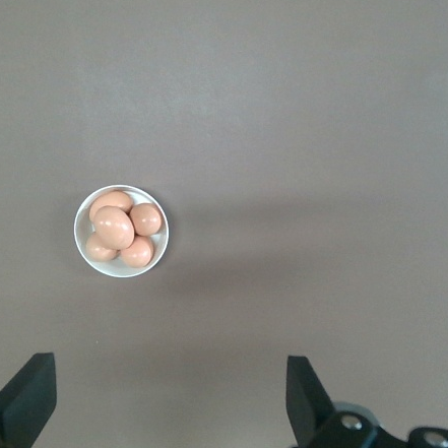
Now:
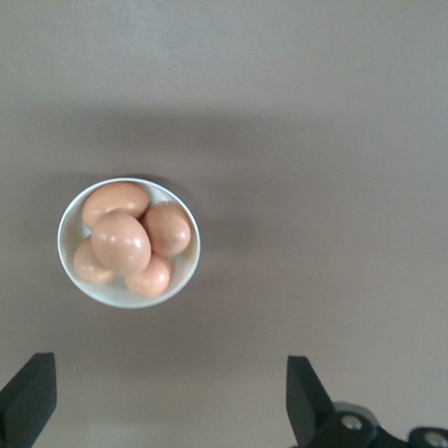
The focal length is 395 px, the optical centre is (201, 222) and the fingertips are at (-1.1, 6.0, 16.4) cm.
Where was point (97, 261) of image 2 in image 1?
[100, 244]
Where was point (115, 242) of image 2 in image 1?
[109, 225]
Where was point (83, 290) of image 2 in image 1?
[93, 266]
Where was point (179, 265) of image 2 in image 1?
[157, 244]
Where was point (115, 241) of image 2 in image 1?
[108, 224]
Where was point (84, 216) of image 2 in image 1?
[91, 215]
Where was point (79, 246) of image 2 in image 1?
[89, 237]
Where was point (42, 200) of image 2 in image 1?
[64, 211]
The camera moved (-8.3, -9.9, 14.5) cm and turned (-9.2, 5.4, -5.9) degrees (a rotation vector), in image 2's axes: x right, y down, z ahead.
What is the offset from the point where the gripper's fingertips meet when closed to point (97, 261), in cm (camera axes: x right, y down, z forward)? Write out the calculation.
Match in image 1: (100, 244)
Lens distortion: small
With the camera's turn undone = (100, 244) rotated by (9.2, -5.4, 5.9) degrees = (60, 167)
Parallax in y = 167 - 261 = -94 px
Pixels from centre = 167 - 222 = -55 px
Depth = (focal length * move down - pixels from centre * move ahead) / parallax = (395 * (-9.9) - (-55) * 14.5) / (-94) = (-3910.5 - (-797.5)) / (-94) = -3113 / (-94) = 33.1 cm
Right of the camera = (x - centre x) * depth / focal length = (97 - 201) * 33.1 / 395 = -8.7 cm
Down from the camera = (y - centre y) * depth / focal length = (261 - 222) * 33.1 / 395 = 3.3 cm
From the fingertips = (right, down, depth) - fingertips = (-8.7, 3.3, 33.1) - (-1.1, 6.0, 16.4) = (-7.6, -2.7, 16.7) cm
If I closed now, would that point be between the fingertips? no
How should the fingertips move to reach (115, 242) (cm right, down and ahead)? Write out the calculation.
Match in image 1: (109, 225)
Lens distortion: small
With the camera's turn undone = (109, 225) rotated by (9.2, -5.4, 5.9) degrees = (71, 148)
Parallax in y = 148 - 242 = -94 px
Pixels from centre = 148 - 222 = -74 px
Depth = (focal length * move down - pixels from centre * move ahead) / parallax = (395 * (-9.9) - (-74) * 14.5) / (-94) = (-3910.5 - (-1073)) / (-94) = -2837.5 / (-94) = 30.2 cm
Right of the camera = (x - centre x) * depth / focal length = (115 - 201) * 30.2 / 395 = -6.6 cm
Down from the camera = (y - centre y) * depth / focal length = (242 - 222) * 30.2 / 395 = 1.5 cm
From the fingertips = (right, down, depth) - fingertips = (-6.6, 1.5, 30.2) - (-1.1, 6.0, 16.4) = (-5.5, -4.5, 13.8) cm
If I closed now, would that point be between the fingertips? no
